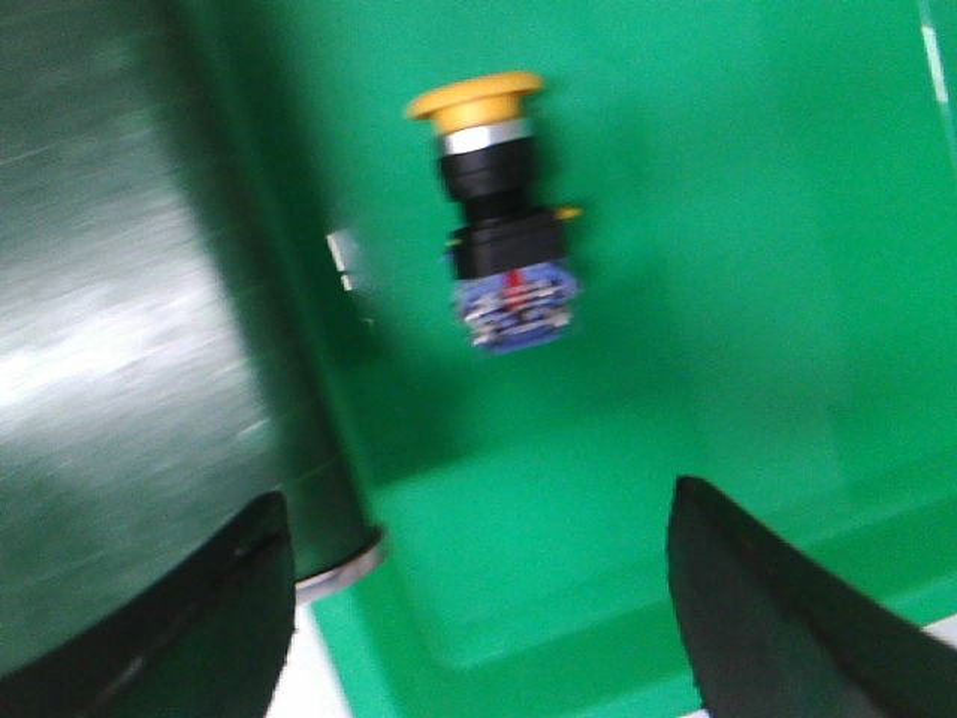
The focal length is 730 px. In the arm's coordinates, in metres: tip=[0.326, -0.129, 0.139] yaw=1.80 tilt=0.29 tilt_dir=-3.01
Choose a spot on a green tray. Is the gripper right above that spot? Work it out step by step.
Green tray: at (752, 153)
Going straight down, the gripper lands at: (477, 408)
Offset right in the picture ≈ 0.092 m
Offset up in the picture ≈ 0.083 m
Picture right, in the arm's axes = (cos(yaw), sin(yaw)) = (cos(1.80), sin(1.80)) = (-0.227, 0.974)
Picture up, in the arm's axes = (-sin(yaw), cos(yaw)) = (-0.974, -0.227)
Move = offset right × picture right + offset up × picture up = 0.092 × (-0.227, 0.974) + 0.083 × (-0.974, -0.227) = (-0.102, 0.071) m
Target = tip + move = (0.326, -0.129) + (-0.102, 0.071) = (0.224, -0.058) m
Length of the move = √((-0.102)² + 0.071²) = 0.124 m
Lined up (within 0.02 m)? 0.124 ≥ 0.02, so no
